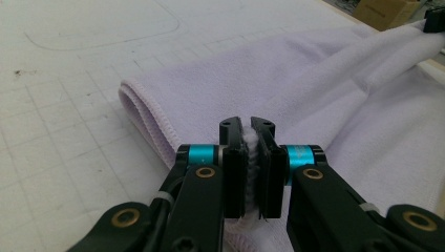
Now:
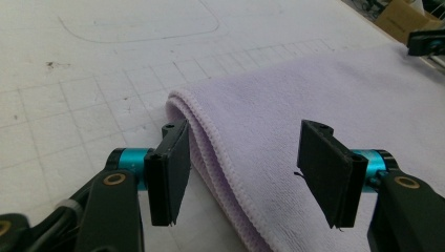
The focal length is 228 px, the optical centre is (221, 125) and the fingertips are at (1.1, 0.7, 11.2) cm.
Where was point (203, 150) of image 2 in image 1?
[149, 125]
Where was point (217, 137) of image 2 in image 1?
[161, 112]
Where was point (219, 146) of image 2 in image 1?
[162, 120]
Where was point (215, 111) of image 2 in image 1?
[160, 93]
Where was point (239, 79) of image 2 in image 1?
[188, 65]
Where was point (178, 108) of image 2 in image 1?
[126, 94]
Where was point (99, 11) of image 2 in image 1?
[63, 24]
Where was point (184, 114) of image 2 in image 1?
[130, 98]
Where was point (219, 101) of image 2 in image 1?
[166, 84]
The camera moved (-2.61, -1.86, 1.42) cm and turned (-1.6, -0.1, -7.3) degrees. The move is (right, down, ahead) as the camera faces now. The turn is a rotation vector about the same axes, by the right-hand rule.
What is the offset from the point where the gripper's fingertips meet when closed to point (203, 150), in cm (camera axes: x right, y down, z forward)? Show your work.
Match in image 1: (149, 125)
Lens distortion: small
Corrected for the turn = (149, 125) rotated by (1.6, 0.1, 7.3) degrees = (150, 110)
Shift in x = 150 - 203 = -53 px
Pixels from centre = 150 - 221 = -71 px
Depth = (focal length * move right - pixels from centre * move ahead) / shift = (228 * (-2.61) - (-71) * 1.42) / (-53) = (-595.08 - (-100.82)) / (-53) = -494.26 / (-53) = 9.3 cm
Right of the camera = (x - centre x) * depth / focal length = (203 - 221) * 9.3 / 228 = -0.7 cm
Down from the camera = (y - centre y) * depth / focal length = (150 - 125) * 9.3 / 228 = 1.0 cm
Offset = (right, down, depth) - fingertips = (-0.7, 1.0, 9.3) - (1.1, 0.7, 11.2) = (-1.8, 0.3, -1.9) cm
Between the fingers? yes
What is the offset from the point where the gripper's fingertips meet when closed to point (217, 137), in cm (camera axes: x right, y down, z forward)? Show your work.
Match in image 1: (161, 112)
Lens distortion: small
Corrected for the turn = (161, 112) rotated by (1.6, 0.1, 7.3) degrees = (164, 98)
Shift in x = 164 - 217 = -53 px
Pixels from centre = 164 - 221 = -57 px
Depth = (focal length * move right - pixels from centre * move ahead) / shift = (228 * (-2.61) - (-57) * 1.42) / (-53) = (-595.08 - (-80.94)) / (-53) = -514.14 / (-53) = 9.7 cm
Right of the camera = (x - centre x) * depth / focal length = (217 - 221) * 9.7 / 228 = -0.2 cm
Down from the camera = (y - centre y) * depth / focal length = (137 - 125) * 9.7 / 228 = 0.5 cm
Offset = (right, down, depth) - fingertips = (-0.2, 0.5, 9.7) - (1.1, 0.7, 11.2) = (-1.3, -0.2, -1.5) cm
Between the fingers? yes
